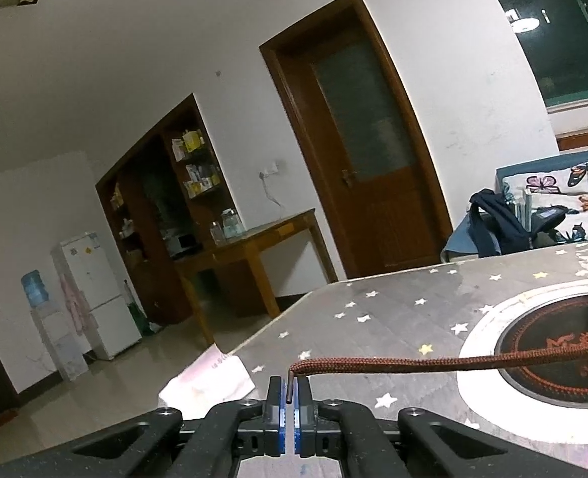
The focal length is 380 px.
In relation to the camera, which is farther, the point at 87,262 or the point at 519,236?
the point at 87,262

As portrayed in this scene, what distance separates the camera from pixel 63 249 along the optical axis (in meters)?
3.531

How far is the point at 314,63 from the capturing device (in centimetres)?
260.4

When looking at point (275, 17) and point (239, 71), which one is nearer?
point (275, 17)

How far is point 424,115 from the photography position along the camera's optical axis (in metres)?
2.056

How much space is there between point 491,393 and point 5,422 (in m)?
4.396

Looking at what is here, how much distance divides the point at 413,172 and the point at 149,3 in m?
2.191

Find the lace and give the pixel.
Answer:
(488, 361)

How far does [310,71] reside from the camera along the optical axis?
104.22 inches

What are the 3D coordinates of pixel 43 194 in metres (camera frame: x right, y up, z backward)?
(-2.995, 0.653, -3.769)

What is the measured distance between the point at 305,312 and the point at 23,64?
274.3cm

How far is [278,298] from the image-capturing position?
317.3 cm

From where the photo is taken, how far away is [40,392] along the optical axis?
10.547ft

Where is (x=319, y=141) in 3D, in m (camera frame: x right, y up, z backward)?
(0.182, 0.702, -2.614)

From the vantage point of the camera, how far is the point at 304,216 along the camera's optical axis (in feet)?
8.551

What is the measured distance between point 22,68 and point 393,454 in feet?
10.142

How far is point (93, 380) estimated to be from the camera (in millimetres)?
3145

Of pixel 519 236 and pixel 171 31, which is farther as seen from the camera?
pixel 171 31
